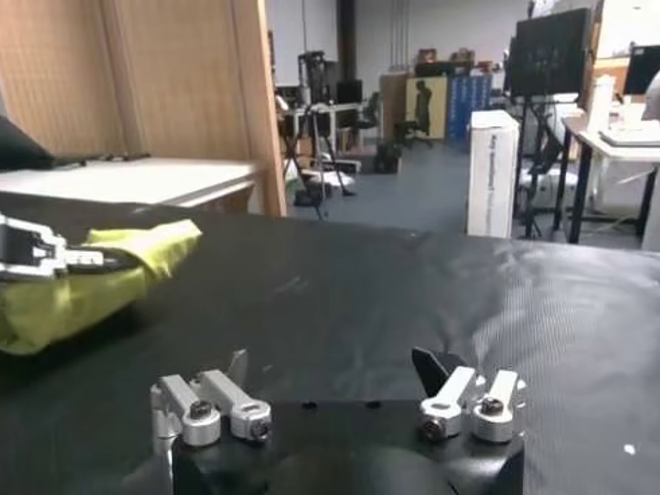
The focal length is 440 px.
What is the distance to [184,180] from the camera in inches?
47.94

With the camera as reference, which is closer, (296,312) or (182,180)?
(296,312)

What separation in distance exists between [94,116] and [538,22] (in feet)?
7.049

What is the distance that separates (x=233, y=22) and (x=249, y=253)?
130.8 centimetres

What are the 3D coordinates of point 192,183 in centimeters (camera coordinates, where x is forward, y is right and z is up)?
(118.0, -37.1, 17.2)

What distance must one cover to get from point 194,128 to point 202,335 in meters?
1.529

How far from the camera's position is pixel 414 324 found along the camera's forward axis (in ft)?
1.369

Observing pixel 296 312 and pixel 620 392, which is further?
pixel 296 312

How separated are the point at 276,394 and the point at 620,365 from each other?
0.879ft

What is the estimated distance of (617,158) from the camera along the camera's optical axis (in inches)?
47.03

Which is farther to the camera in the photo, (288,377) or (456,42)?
(456,42)

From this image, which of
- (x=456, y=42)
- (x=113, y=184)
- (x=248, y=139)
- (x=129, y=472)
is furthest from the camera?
(x=456, y=42)

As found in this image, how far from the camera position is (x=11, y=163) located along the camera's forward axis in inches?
59.37

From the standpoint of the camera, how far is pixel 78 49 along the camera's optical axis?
2.061 meters

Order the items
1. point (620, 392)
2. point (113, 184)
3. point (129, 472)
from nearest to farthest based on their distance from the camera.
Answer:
1. point (129, 472)
2. point (620, 392)
3. point (113, 184)

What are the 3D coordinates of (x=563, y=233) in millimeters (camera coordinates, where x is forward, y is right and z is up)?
(2982, 1540, 91)

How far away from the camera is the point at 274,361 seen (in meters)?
0.369

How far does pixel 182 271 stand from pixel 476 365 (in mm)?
378

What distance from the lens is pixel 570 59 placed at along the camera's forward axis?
1.930 m

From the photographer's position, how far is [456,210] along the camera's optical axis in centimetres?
382.3

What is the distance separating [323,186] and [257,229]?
3515mm

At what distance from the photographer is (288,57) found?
6.128 m

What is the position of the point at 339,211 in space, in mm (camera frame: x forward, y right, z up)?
(3915, 76, 311)
